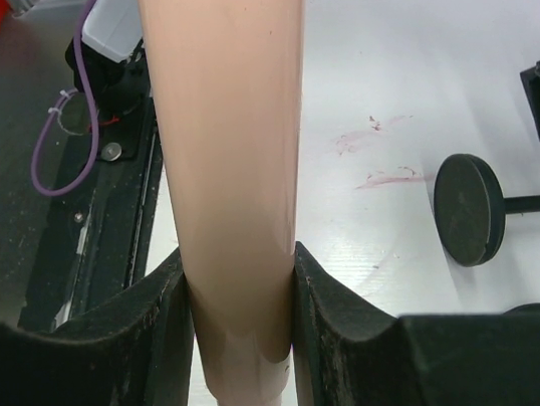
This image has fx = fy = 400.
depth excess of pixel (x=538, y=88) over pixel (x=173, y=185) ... 12 inches
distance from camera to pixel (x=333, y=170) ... 19 inches
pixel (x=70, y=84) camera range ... 24 inches
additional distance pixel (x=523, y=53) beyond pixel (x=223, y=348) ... 16 inches
